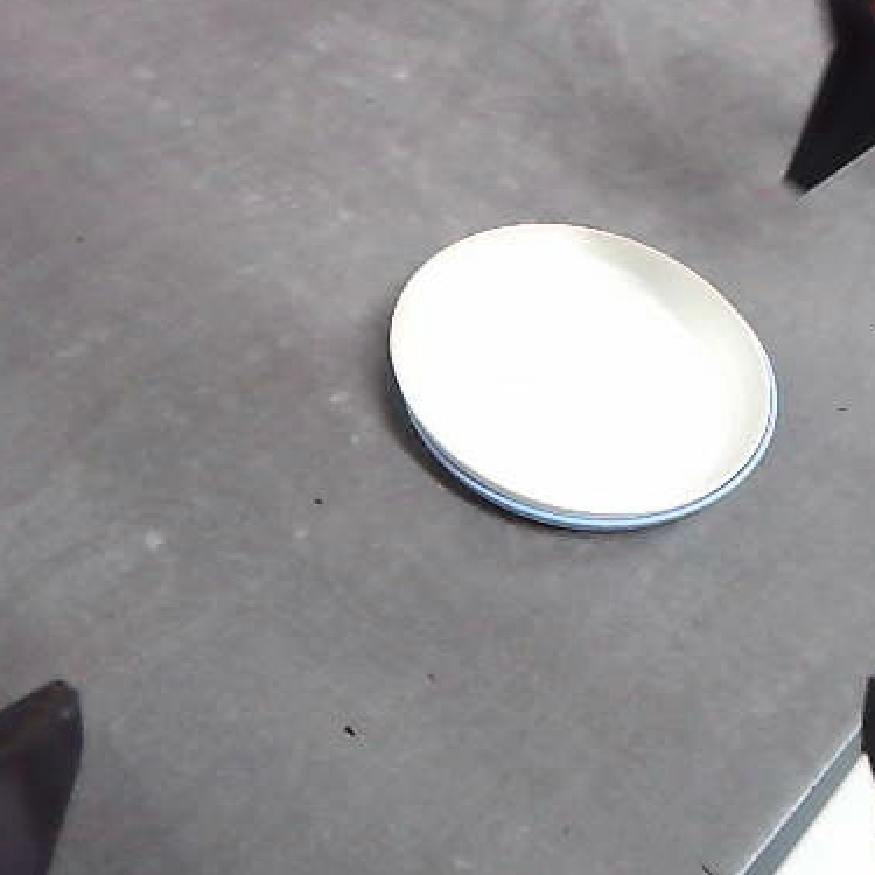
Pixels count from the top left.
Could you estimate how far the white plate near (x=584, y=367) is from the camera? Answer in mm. 578 mm.
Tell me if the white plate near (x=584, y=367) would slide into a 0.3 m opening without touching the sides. Yes.
